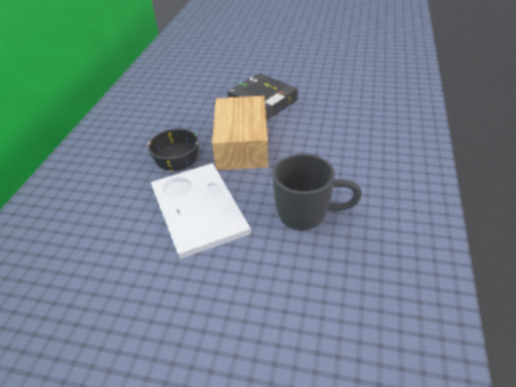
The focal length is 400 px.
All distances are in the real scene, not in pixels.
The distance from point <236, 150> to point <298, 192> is 15.5cm.
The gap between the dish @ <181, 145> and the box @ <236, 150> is 2.5cm.
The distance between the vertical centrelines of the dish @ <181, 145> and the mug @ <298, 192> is 22.5cm.
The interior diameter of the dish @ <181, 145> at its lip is 7.2cm.
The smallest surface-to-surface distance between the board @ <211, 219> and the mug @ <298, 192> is 4.1cm.
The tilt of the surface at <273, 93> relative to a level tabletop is 1°.
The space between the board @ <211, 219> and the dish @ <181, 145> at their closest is 1.6cm.
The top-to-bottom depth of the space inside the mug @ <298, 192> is 6.6cm.
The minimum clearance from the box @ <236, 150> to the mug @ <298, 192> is 6.9cm.
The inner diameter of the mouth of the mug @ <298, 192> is 6.6cm.
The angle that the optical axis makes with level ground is 43°.
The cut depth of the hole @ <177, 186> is 0.8cm.
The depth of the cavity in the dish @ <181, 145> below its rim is 2.3cm.
